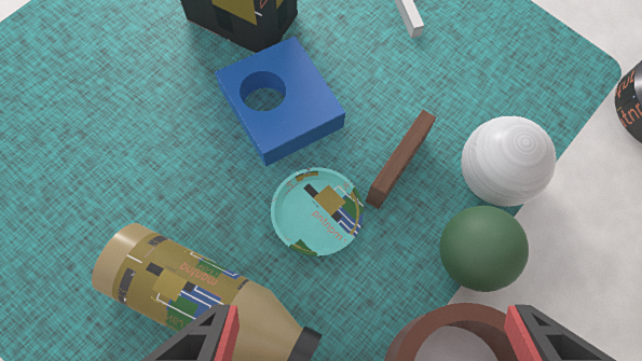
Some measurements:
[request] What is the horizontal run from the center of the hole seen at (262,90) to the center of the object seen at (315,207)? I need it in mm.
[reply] 101
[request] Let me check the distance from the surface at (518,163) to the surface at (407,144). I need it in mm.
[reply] 78
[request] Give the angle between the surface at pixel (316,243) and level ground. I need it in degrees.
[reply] 2
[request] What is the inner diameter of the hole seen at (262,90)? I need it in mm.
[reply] 36
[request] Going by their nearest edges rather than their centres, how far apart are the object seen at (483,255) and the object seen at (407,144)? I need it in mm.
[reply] 48
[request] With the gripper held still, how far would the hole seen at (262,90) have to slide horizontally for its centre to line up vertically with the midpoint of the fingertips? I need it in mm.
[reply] 196
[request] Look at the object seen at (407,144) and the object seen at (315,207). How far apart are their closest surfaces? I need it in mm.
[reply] 4
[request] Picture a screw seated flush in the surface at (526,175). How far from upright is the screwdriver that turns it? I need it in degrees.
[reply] 39
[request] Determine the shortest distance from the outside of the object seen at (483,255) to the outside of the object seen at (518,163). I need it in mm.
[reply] 6
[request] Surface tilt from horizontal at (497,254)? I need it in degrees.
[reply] 21
